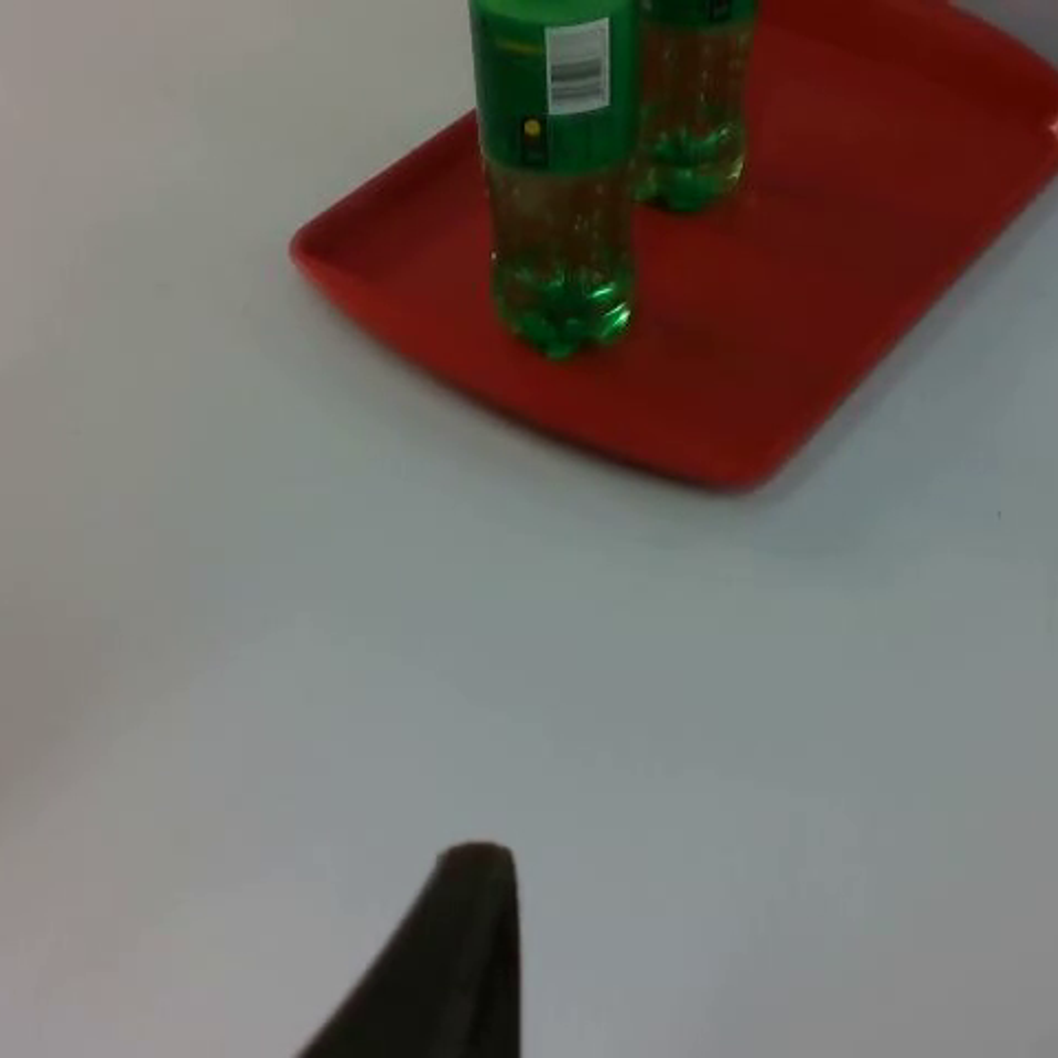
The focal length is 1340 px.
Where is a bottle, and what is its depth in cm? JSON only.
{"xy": [556, 60], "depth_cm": 47.4}
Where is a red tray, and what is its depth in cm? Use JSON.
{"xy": [909, 126], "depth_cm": 69.6}
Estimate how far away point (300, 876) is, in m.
0.427
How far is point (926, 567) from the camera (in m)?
0.508
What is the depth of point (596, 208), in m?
0.531
